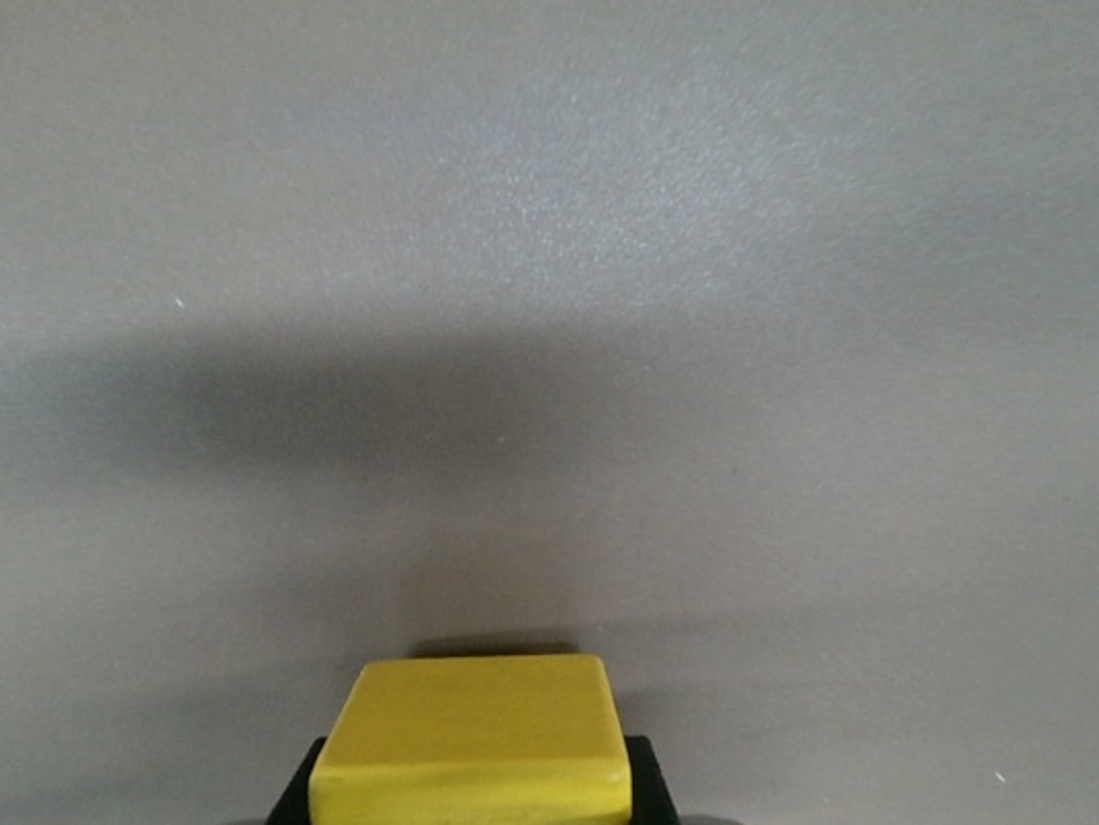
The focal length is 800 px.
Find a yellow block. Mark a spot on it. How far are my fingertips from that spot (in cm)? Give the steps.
Where the fingertips would meet: at (483, 774), depth ≈ 16.4 cm
Yellow block: at (473, 774), depth ≈ 12.5 cm
Forward = object depth - fingertip depth = 12.5 - 16.4 = -3.9 cm
Right of the fingertips ≈ 0.1 cm
Down from the fingertips ≈ -1.4 cm
Distance = √(forward² + right² + down²) = √((-3.9)² + 0.1² + (-1.4)²) = 4.1 cm
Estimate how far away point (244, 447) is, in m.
0.16
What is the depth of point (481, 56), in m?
0.15
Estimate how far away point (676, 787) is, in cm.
18.3
